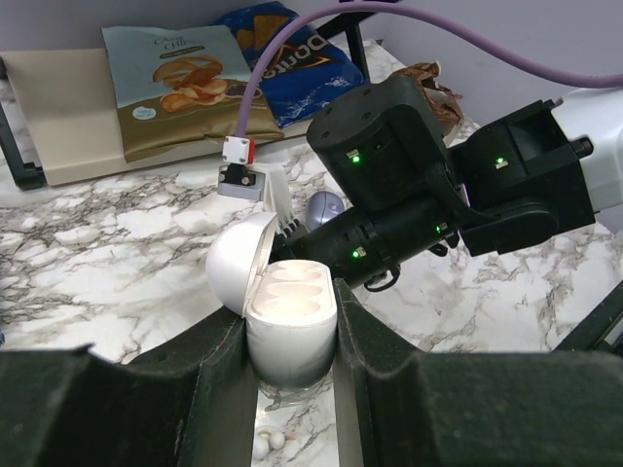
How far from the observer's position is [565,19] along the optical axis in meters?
0.64

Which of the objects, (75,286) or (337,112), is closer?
(337,112)

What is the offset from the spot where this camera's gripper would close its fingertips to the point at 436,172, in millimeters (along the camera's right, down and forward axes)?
(78, -57, 72)

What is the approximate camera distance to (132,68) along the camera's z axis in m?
0.52

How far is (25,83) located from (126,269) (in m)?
0.30

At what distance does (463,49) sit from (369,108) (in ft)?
2.34

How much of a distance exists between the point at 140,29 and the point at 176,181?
28.0 cm

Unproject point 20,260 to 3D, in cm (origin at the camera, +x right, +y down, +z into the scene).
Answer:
(-27.7, 2.1, 35.6)

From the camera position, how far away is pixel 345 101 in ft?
0.78

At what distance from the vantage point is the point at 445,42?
0.82 m

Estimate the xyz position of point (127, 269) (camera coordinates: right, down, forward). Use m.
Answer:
(-0.186, 0.032, 0.376)

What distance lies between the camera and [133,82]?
0.50 meters

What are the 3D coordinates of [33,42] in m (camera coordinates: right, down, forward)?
(-0.384, -0.268, 0.517)

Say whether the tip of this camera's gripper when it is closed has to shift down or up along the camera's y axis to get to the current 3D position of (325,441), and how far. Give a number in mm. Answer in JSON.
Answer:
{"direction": "down", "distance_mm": 154}

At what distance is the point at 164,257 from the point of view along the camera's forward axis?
39.6cm

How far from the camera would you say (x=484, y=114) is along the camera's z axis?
0.80 metres

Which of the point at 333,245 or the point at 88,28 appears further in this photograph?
the point at 88,28

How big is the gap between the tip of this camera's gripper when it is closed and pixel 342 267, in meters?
0.12

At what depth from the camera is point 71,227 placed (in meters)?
0.39

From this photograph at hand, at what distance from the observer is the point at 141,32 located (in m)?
0.56

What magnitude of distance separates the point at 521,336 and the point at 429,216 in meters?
0.29

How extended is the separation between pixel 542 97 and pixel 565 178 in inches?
23.89

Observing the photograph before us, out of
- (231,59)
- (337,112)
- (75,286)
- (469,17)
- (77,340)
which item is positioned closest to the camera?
(337,112)

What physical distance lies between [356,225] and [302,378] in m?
0.18

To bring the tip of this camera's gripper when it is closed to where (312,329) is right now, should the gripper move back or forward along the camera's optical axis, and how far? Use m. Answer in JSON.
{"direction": "back", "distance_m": 0.058}

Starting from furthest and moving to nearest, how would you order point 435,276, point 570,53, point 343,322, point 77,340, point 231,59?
point 570,53 → point 231,59 → point 435,276 → point 77,340 → point 343,322

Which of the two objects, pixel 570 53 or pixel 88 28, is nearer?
pixel 88 28
